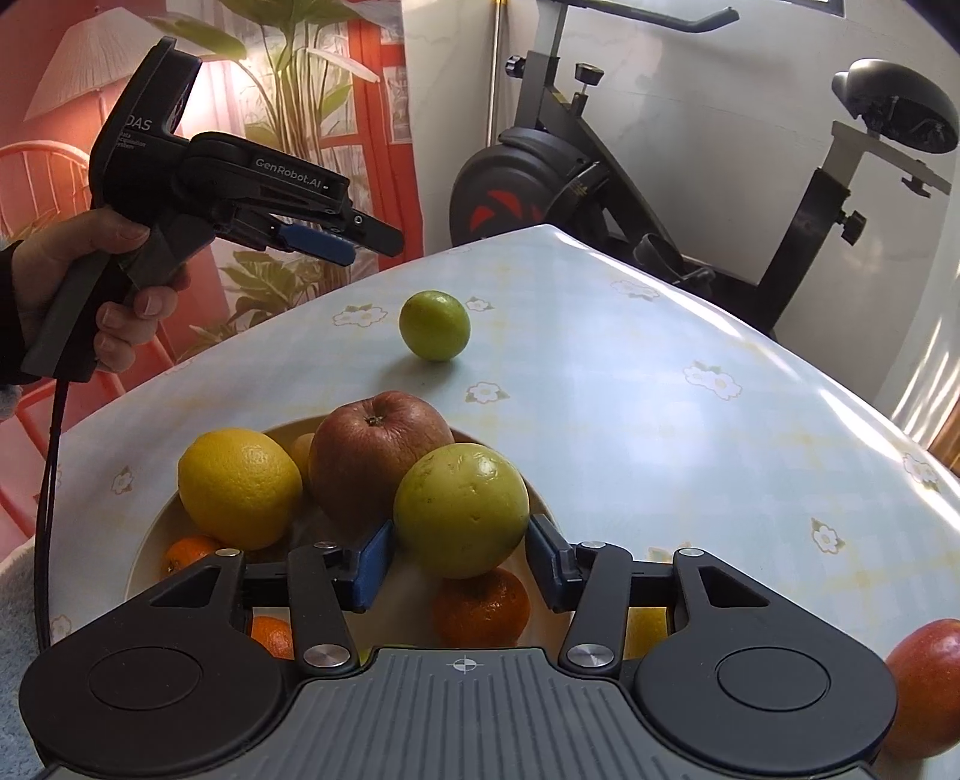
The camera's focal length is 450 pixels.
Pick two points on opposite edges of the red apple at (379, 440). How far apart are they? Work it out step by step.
True size ≈ 6.2 cm
Opposite edges: (322, 508), (416, 397)
Size in pixels = √((416 − 322)² + (508 − 397)²) = 145 px
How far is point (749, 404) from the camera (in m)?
0.26
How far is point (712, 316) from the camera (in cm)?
34.9
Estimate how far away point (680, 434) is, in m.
0.25
